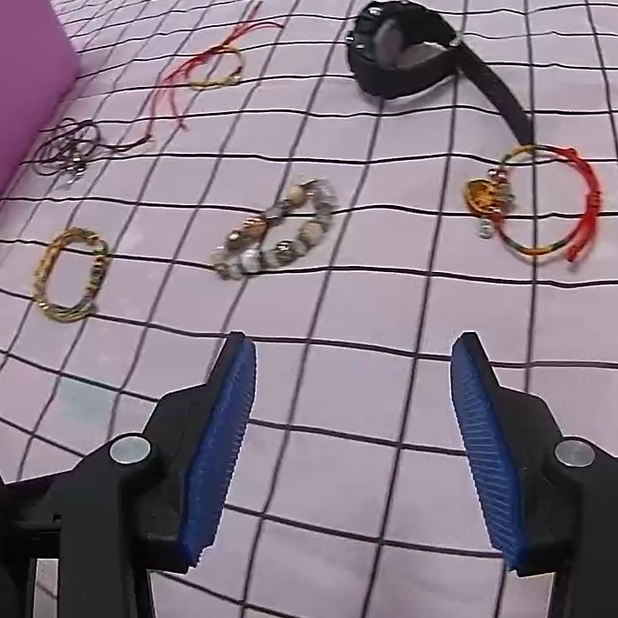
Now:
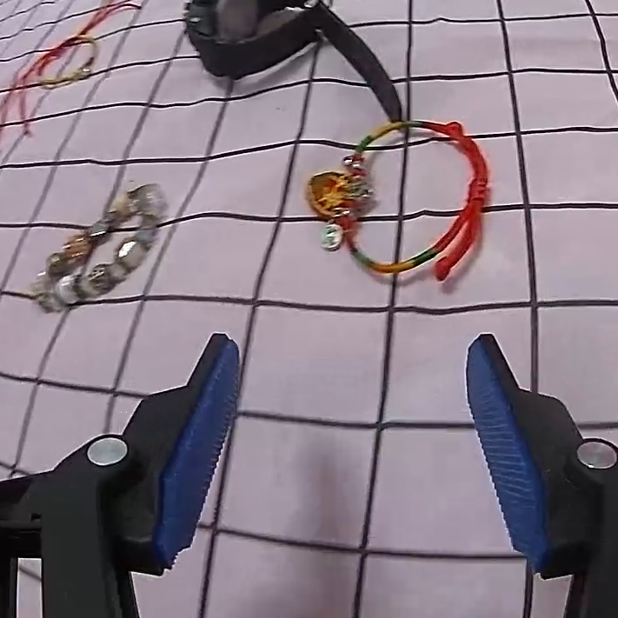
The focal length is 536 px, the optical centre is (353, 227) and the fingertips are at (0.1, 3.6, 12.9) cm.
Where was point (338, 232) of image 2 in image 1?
[491, 225]
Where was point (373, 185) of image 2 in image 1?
[513, 192]
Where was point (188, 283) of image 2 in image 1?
[369, 258]
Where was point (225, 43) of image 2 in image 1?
[386, 68]
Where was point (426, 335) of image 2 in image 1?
[559, 302]
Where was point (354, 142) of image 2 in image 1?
[495, 158]
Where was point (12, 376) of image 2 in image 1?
[191, 333]
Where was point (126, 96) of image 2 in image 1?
[283, 104]
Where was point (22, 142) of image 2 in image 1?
[178, 134]
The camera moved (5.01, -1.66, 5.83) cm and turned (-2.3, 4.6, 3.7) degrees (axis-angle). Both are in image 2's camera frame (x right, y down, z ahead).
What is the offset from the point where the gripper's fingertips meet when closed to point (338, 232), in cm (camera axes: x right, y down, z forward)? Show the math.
Match in image 1: (491, 225)
Lens distortion: small
Without the rotation = (491, 225) rotated by (2.3, -4.6, -3.7) degrees = (445, 196)
Parallax in x = 445 − 338 = 107 px
Pixels from centre = 445 − 353 = 92 px
Depth = (focal length × move right − pixels from centre × move ahead) / parallax = (536 × 5.01 − 92 × 5.83) / 107 = (2685.36 − 536.36) / 107 = 2149 / 107 = 20.1 cm
Right of the camera = (x − centre x) × depth / focal length = (338 − 353) × 20.1 / 536 = -0.6 cm
Down from the camera = (y − centre y) × depth / focal length = (232 − 227) × 20.1 / 536 = 0.2 cm
Offset = (right, down, depth) − fingertips = (-0.6, 0.2, 20.1) − (0.1, 3.6, 12.9) = (-0.7, -3.4, 7.2) cm
Between the fingers? no
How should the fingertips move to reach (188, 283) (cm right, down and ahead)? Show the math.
Match in image 1: (369, 258)
Lens distortion: small
Without the rotation = (369, 258) rotated by (2.3, -4.6, -3.7) degrees = (327, 237)
Parallax in x = 327 − 188 = 139 px
Pixels from centre = 327 − 353 = -26 px
Depth = (focal length × move right − pixels from centre × move ahead) / parallax = (536 × 5.01 − (-26) × 5.83) / 139 = (2685.36 − (-151.58)) / 139 = 2836.94 / 139 = 20.4 cm
Right of the camera ≈ -6.5 cm
Down from the camera ≈ 2.2 cm
Offset = (right, down, depth) − fingertips = (-6.5, 2.2, 20.4) − (0.1, 3.6, 12.9) = (-6.6, -1.4, 7.5) cm
Between the fingers? no
